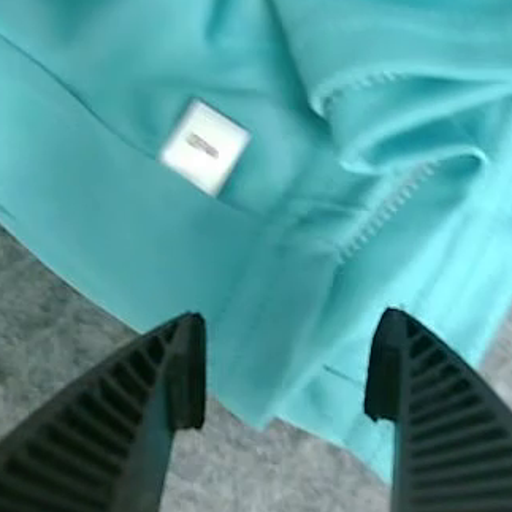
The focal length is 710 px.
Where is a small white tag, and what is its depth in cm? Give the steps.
Pixel: (205, 145)
Opposite edges: (185, 178), (224, 117)
Size in pixels = sqrt((224 - 185)**2 + (178 - 117)**2) = 72 px
Real size ~ 1.6 cm
Depth = focal length * real size / size in pixels = 710 * 1.6 / 72 = 15.8 cm
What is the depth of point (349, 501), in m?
0.17
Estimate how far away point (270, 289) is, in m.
0.15
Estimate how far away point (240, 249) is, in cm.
15.5
